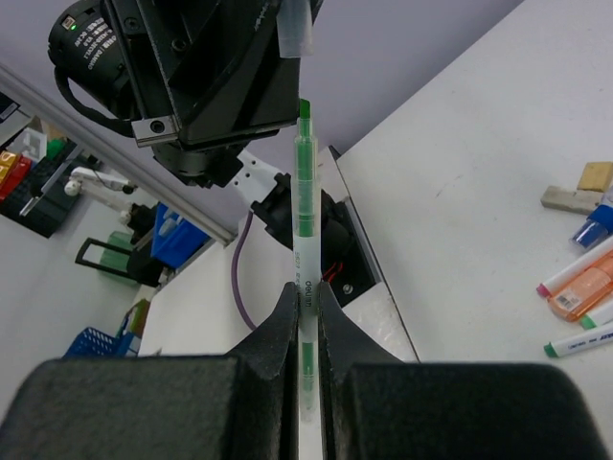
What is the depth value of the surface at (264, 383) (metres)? ~0.041 m.
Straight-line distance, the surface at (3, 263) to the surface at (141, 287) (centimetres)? ~84.4 cm.
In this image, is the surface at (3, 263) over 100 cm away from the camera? Yes.
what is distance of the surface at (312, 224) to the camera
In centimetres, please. ~13.1 cm.
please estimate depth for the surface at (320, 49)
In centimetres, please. ~65.7 cm.
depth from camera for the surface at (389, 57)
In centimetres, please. ~68.0 cm.
